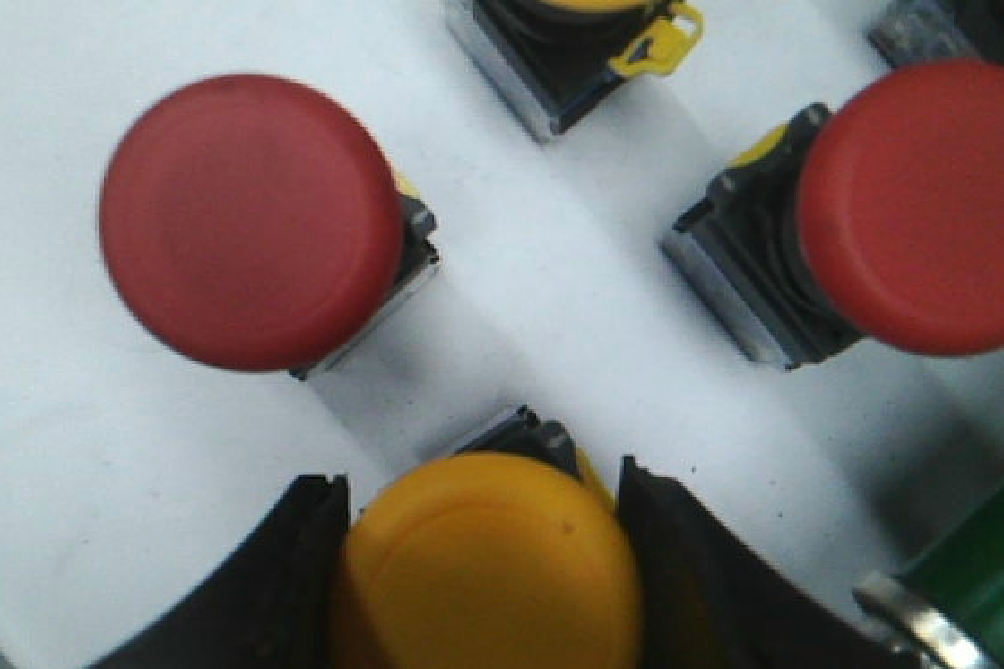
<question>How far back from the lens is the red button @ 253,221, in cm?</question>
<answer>11.0</answer>
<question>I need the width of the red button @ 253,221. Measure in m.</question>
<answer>0.037</answer>
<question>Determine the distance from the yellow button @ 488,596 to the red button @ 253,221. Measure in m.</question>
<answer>0.054</answer>
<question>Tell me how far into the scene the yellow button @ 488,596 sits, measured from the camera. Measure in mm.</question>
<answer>103</answer>
